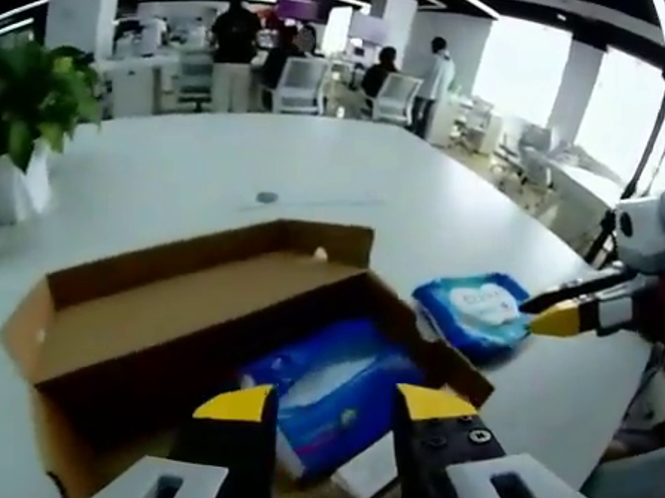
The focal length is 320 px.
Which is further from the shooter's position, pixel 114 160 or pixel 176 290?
pixel 114 160

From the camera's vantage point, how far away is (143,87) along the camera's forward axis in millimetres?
2290

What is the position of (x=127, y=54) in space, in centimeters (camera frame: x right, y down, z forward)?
(-319.2, -301.6, 343.0)

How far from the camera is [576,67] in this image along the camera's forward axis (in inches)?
122.58

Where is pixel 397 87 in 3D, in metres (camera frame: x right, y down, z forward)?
(0.663, -1.670, 2.915)

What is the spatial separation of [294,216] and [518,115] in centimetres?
521.5

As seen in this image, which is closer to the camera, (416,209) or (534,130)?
(416,209)

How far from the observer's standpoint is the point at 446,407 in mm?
85

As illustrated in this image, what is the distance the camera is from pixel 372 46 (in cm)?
353.8

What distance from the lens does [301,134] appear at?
85.3 centimetres

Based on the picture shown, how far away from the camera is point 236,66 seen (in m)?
2.346

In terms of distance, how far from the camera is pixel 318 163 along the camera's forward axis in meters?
0.697

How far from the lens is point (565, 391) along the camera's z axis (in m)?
0.297

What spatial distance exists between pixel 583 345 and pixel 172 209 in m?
0.695

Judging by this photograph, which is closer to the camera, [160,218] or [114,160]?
[160,218]

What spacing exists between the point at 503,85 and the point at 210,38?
4595 millimetres

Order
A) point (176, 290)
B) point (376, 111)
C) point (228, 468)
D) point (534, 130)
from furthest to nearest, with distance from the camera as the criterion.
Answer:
point (534, 130) → point (376, 111) → point (176, 290) → point (228, 468)

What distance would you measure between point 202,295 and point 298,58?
2643 mm

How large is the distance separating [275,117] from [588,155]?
4446 mm

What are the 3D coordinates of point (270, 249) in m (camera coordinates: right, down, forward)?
(-0.077, 0.001, 0.387)

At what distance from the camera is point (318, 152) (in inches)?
29.80

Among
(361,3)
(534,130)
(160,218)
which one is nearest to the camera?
(160,218)

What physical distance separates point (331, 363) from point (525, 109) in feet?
17.978
